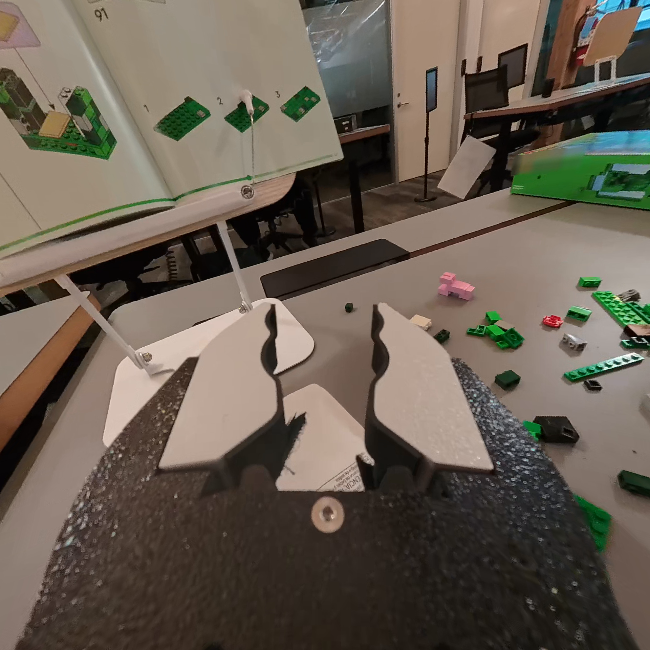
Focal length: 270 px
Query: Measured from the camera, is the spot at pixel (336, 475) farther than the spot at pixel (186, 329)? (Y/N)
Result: N
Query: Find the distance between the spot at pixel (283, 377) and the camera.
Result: 28.7 cm
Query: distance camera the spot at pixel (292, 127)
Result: 28.0 cm
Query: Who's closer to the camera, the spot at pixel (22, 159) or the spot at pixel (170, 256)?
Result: the spot at pixel (22, 159)
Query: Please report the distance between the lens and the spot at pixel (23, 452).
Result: 28.1 cm
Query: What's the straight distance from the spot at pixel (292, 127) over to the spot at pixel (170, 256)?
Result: 159.5 cm
